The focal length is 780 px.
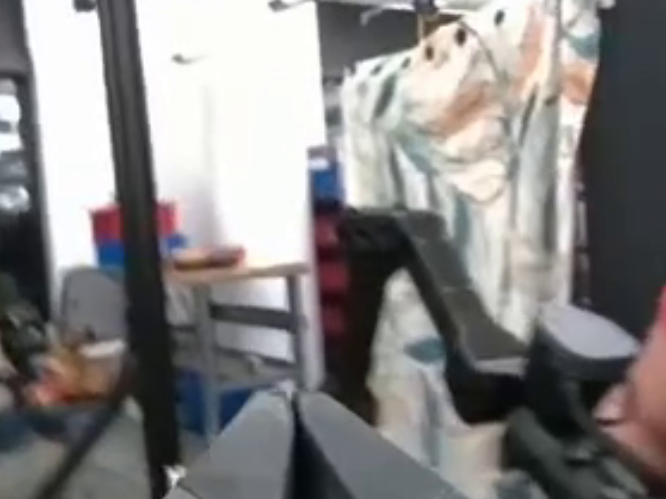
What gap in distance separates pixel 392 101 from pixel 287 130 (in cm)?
102.6

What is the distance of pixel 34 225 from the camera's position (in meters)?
3.14

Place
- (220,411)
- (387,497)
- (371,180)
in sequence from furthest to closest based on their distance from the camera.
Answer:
(220,411) → (371,180) → (387,497)

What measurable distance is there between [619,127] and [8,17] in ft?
8.71

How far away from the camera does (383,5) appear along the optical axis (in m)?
2.97

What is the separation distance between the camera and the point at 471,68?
1.85m

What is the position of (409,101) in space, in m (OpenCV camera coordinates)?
(0.182, -0.366, 2.002)

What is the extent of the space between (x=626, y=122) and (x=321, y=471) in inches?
62.13

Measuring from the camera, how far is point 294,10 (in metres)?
2.98

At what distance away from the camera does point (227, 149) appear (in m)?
3.18

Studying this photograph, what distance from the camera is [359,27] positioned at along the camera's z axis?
2.97 metres

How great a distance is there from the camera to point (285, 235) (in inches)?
118.65

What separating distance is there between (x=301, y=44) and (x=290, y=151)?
40.1cm

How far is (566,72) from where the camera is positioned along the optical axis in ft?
5.32

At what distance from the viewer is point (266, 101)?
3080mm

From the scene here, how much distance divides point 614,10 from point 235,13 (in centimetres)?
188.0

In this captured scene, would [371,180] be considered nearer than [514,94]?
No

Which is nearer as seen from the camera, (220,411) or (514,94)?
(514,94)

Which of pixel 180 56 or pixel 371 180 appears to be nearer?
pixel 371 180

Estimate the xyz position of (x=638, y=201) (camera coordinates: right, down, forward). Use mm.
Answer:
(547, -84, 1506)

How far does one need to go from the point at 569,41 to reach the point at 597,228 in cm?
37.5

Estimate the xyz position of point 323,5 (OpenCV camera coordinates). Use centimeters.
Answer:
(-4.6, -89.5, 293.0)

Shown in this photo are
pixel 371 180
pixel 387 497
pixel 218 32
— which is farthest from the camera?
pixel 218 32
